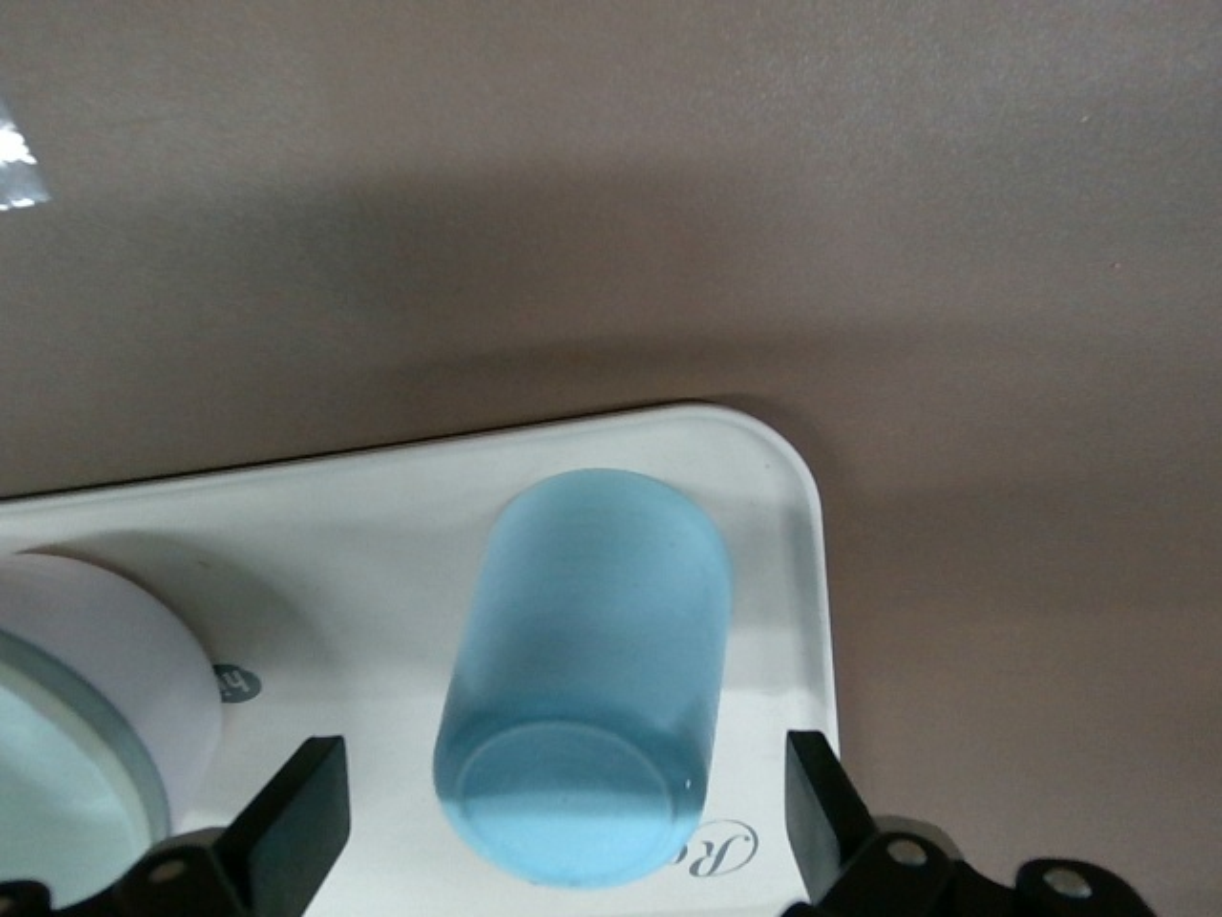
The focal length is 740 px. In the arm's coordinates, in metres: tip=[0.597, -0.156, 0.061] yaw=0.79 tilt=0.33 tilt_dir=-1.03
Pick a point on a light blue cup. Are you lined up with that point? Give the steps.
Light blue cup: at (575, 740)
Spot straight below the gripper: (570, 746)
Error right in the picture ≈ 0.005 m
Error up in the picture ≈ 0.022 m
Picture right, in the arm's axes = (cos(yaw), sin(yaw)) = (cos(0.79), sin(0.79)) = (0.704, 0.710)
Picture up, in the arm's axes = (-sin(yaw), cos(yaw)) = (-0.710, 0.704)
Move = error right · picture right + error up · picture up = 0.005 · (0.704, 0.710) + 0.022 · (-0.710, 0.704) = (-0.012, 0.019) m
New position = tip + move = (0.597, -0.156) + (-0.012, 0.019) = (0.585, -0.137) m
Length of the move = √((-0.012)² + 0.019²) = 0.022 m
Lined up (within 0.02 m)? 0.022 ≥ 0.02, so no
